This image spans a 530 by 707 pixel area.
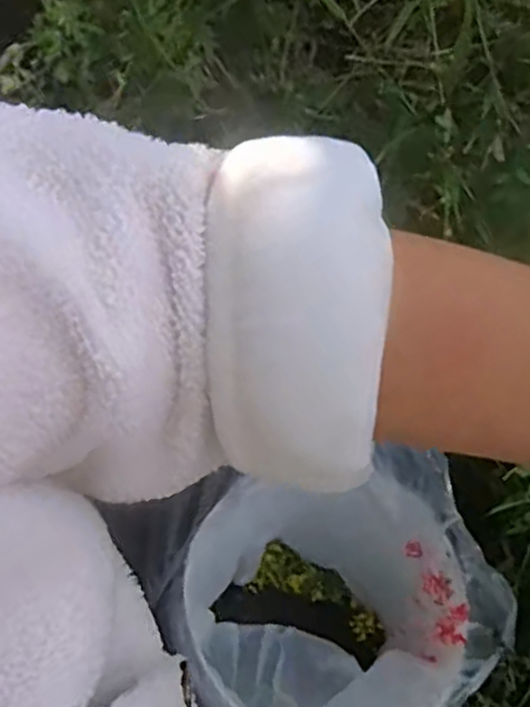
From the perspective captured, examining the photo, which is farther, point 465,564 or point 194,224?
point 465,564

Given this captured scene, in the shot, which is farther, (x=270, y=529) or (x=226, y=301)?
(x=270, y=529)

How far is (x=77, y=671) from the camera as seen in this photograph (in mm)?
243

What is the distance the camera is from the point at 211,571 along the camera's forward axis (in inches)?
22.07

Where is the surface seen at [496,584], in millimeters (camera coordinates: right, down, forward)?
(182, 181, 555)

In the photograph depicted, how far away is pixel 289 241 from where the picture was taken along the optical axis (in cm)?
21.6

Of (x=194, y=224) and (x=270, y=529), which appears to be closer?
(x=194, y=224)

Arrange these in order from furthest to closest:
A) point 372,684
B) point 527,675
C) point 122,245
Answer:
point 527,675, point 372,684, point 122,245

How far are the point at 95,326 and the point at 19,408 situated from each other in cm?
3.0

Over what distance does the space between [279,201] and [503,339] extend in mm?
78

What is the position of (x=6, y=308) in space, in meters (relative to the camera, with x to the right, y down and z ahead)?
(-0.064, -0.011, 0.185)

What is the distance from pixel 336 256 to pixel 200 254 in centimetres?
4.2

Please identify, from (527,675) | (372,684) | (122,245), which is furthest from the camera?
(527,675)

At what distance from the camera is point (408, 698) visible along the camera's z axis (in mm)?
513

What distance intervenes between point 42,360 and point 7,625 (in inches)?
3.52

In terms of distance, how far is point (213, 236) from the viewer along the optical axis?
0.225m

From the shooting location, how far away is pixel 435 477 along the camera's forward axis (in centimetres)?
56.1

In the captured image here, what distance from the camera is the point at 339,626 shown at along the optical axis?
714 mm

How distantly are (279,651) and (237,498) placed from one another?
131 millimetres

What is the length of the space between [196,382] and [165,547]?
292 mm

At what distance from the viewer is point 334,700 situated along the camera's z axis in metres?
0.511

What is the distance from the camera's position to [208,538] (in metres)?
0.549

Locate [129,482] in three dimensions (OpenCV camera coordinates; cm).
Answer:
(-4.8, 4.7, 26.3)
